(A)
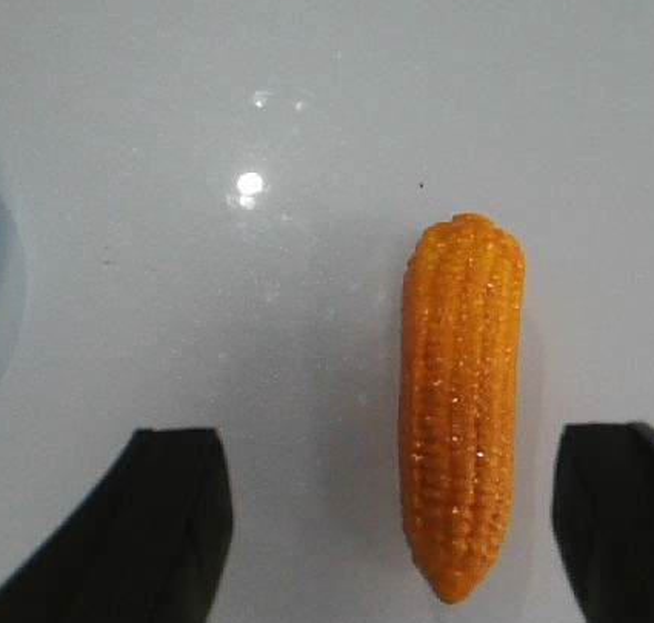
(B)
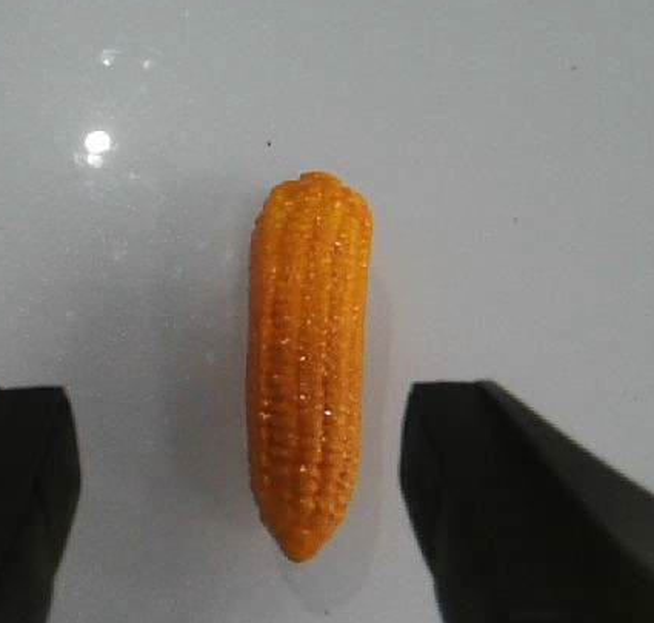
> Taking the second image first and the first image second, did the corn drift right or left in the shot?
Right.
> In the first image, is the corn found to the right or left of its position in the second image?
Right.
